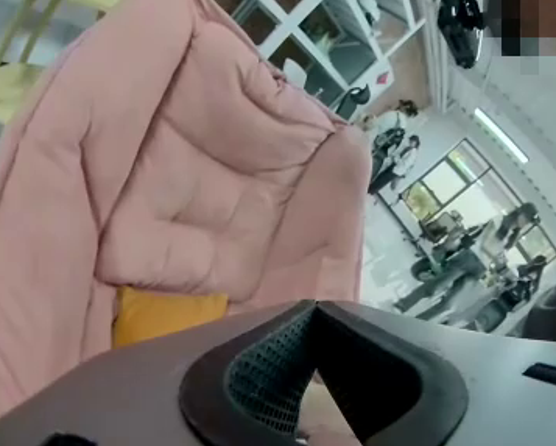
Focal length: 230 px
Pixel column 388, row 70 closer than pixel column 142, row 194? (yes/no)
no
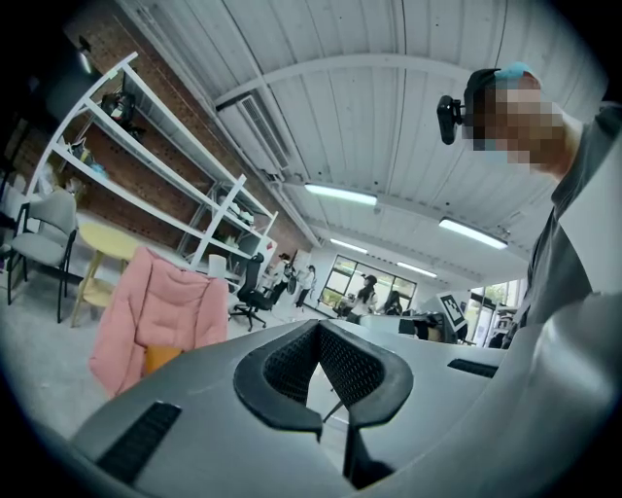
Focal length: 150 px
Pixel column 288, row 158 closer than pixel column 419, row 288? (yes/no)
yes
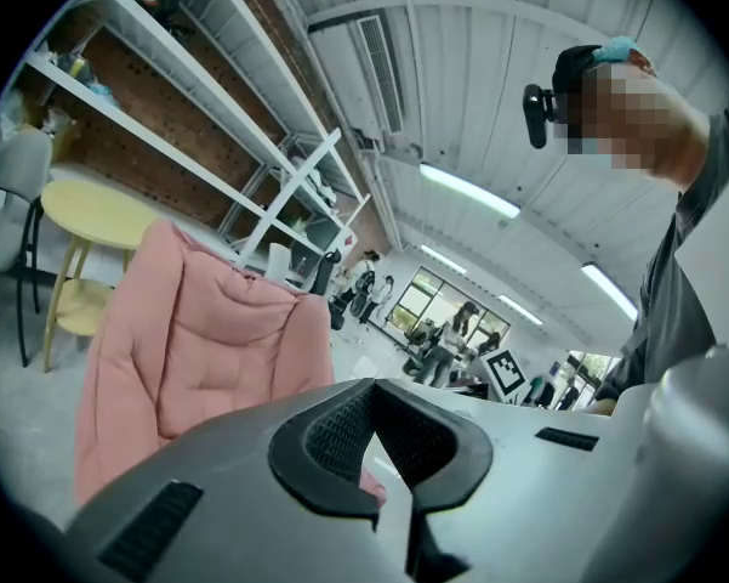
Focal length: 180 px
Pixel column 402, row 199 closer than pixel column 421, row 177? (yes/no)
no
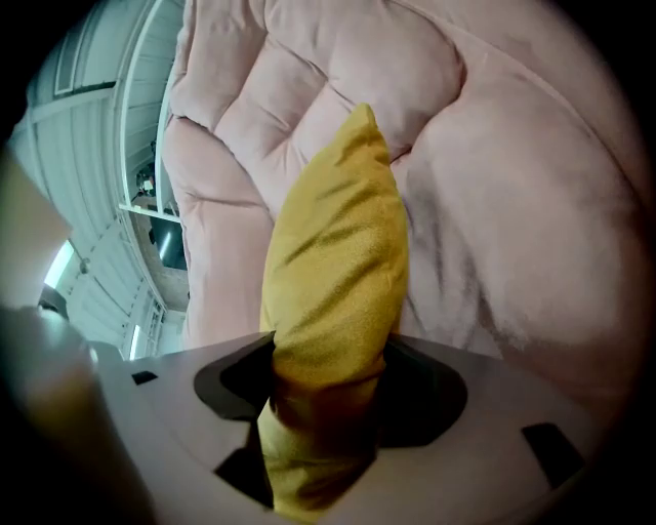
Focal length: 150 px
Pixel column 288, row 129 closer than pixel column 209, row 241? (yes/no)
yes
